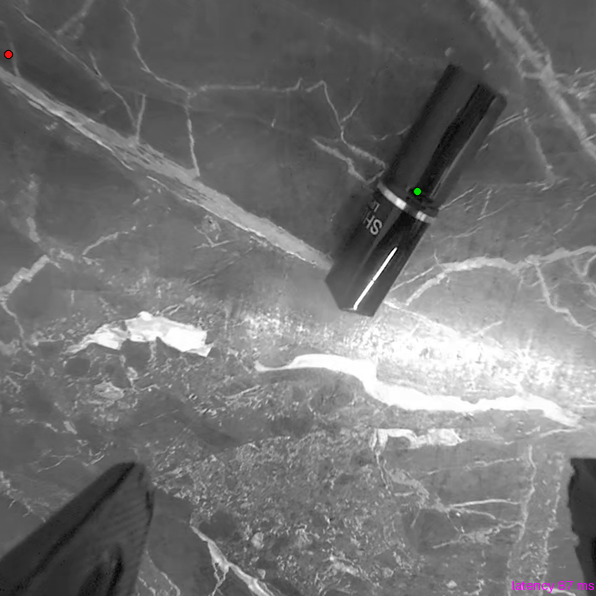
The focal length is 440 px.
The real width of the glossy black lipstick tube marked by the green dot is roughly 19 mm.
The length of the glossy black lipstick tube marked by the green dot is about 78 mm.
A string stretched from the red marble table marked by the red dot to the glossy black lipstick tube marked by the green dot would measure 134 mm.
